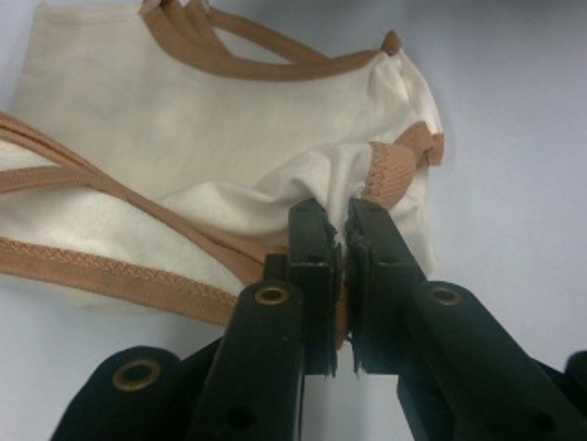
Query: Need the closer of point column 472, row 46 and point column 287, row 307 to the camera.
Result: point column 287, row 307
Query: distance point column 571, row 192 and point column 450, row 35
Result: about 9.1 centimeters
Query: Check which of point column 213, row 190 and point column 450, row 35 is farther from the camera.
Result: point column 450, row 35
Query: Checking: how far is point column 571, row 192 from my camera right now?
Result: about 15.0 centimeters
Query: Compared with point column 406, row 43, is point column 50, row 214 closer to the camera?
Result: yes
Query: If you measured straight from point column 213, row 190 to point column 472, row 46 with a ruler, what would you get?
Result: about 13.9 centimeters
